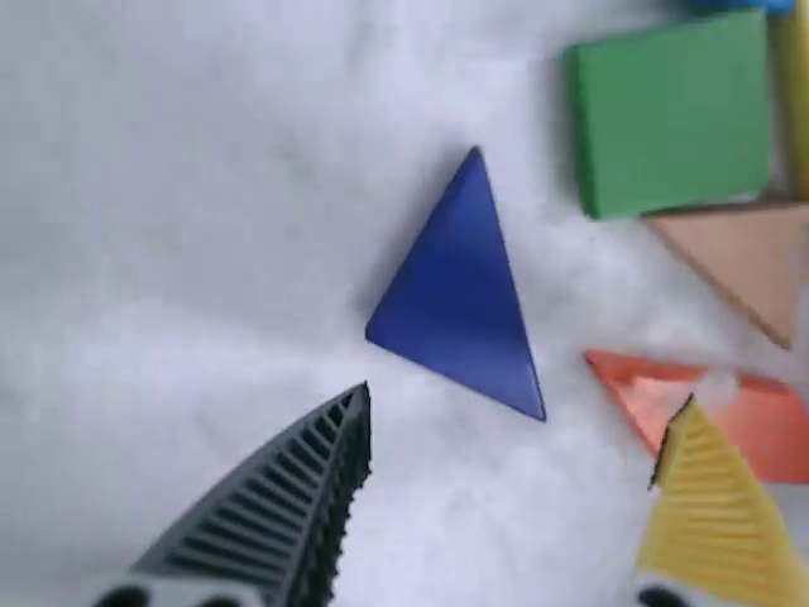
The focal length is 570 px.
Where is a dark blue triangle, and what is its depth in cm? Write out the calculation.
Position in the image: (462, 305)
Opposite edges: (371, 317), (513, 282)
Span in the image = sqrt((513 - 371)^2 + (317 - 282)^2) = 146 px
Physical span: about 3.3 cm
Distance from the camera = focal length * physical span / span in the image = 570 * 3.3 / 146 = 12.9 cm
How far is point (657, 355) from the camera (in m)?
0.136
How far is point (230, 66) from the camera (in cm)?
11.6
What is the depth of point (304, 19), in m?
0.113
